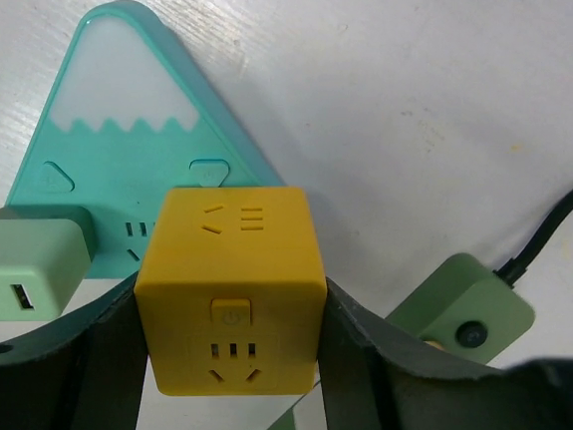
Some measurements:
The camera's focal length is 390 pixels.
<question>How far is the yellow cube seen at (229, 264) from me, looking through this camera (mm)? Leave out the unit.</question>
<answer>126</answer>
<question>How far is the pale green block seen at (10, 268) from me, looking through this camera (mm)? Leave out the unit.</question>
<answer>137</answer>
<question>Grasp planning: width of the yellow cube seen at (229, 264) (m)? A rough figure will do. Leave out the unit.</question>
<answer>0.06</answer>
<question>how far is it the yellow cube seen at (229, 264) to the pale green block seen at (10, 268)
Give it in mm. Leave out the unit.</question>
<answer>79</answer>
